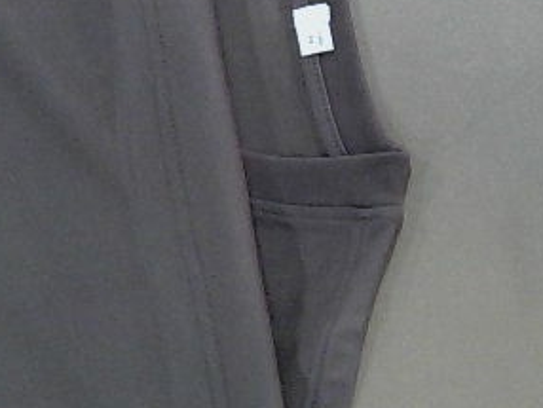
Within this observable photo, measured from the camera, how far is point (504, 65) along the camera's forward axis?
288 mm

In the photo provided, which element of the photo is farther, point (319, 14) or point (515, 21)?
point (319, 14)

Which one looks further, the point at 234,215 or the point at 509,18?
the point at 234,215

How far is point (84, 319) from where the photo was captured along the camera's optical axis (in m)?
0.343

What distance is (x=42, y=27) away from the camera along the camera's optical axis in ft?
1.208

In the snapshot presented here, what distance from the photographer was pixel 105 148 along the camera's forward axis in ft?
1.130

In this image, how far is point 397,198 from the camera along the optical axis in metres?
0.294

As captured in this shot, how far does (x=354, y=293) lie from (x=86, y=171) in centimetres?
12.2

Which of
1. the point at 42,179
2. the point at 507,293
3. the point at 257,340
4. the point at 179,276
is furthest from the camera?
the point at 42,179

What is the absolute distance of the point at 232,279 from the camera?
308mm

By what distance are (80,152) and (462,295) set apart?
16.1 cm

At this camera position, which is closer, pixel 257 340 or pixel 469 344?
pixel 469 344

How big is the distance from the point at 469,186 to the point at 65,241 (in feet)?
0.529

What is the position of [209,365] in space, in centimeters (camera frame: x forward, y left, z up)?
(31.0, 2.1, -5.6)

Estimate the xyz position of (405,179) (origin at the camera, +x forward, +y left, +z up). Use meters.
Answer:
(0.294, -0.045, 0.008)

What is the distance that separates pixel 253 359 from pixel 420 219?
74mm

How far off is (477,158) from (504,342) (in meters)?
0.060

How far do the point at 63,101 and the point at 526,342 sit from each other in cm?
20.2

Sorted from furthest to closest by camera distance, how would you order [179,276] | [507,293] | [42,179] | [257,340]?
[42,179], [179,276], [257,340], [507,293]

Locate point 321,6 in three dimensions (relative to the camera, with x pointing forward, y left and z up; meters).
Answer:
(0.316, -0.018, 0.072)

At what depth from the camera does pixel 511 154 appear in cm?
28.2

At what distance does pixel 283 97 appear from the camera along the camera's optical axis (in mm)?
318

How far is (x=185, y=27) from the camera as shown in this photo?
33.3 cm
